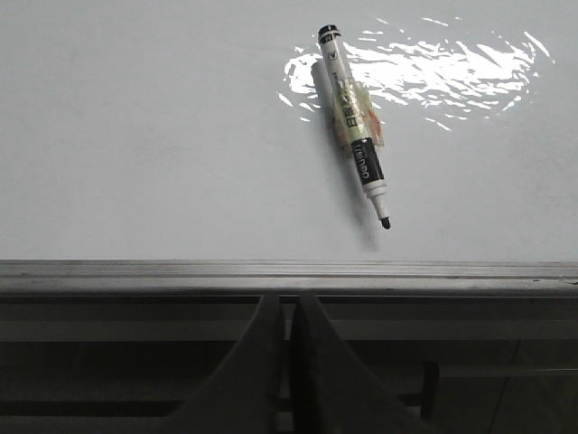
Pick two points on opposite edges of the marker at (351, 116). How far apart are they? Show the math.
Physical size ~ 13.6 cm
Edge pixels: (322, 28), (388, 228)
Size in pixels = sqrt((388 - 322)**2 + (228 - 28)**2) = 211 px
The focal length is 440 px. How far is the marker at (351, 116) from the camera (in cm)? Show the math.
Depth = focal length * physical size / size in pixels = 440 * 13.6 / 211 = 28.4 cm
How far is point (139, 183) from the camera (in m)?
0.284
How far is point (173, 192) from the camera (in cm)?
28.5
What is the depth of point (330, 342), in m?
0.088
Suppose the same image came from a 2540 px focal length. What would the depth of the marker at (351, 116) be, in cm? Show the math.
Depth = focal length * physical size / size in pixels = 2540 * 13.6 / 211 = 163.7 cm
